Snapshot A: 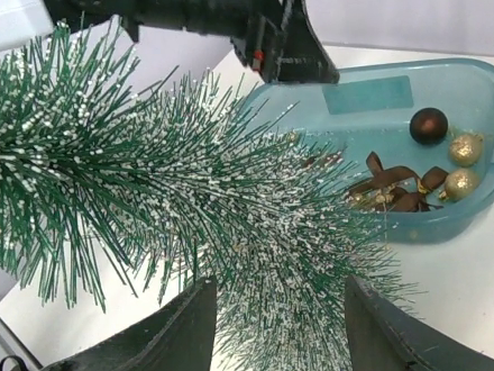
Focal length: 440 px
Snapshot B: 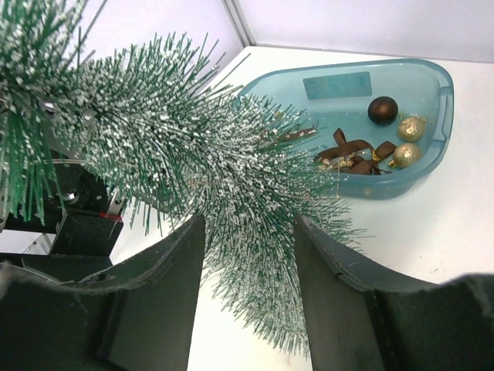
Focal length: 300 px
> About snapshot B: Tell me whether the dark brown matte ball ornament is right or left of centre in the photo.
right
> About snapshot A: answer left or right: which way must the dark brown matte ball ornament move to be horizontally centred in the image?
left
